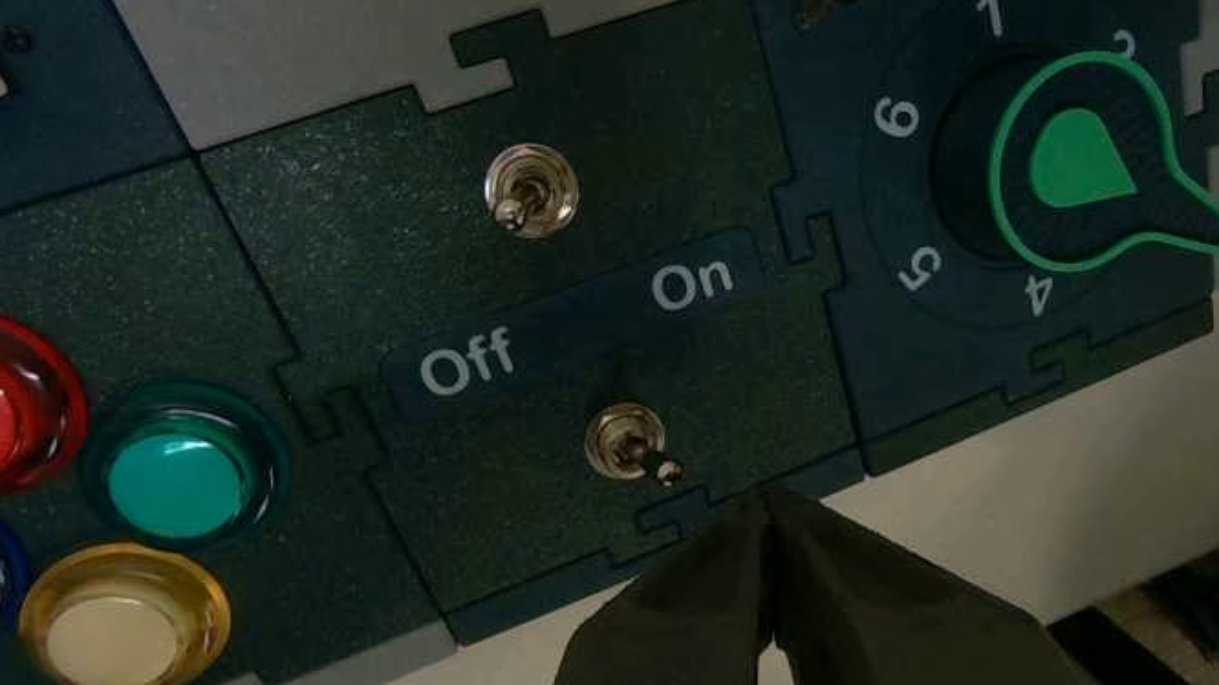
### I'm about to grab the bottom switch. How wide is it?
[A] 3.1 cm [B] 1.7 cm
B

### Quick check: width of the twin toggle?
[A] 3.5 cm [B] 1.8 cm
B

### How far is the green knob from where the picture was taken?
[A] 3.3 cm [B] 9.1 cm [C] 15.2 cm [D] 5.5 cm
C

